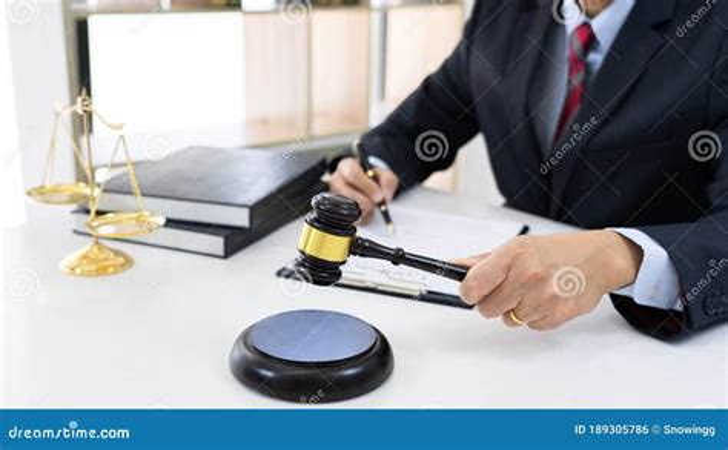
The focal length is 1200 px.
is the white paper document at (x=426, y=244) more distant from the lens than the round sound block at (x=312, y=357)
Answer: yes
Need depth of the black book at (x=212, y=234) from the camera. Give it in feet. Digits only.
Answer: 4.0
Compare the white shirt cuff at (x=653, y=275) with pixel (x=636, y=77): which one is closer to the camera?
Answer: white shirt cuff at (x=653, y=275)
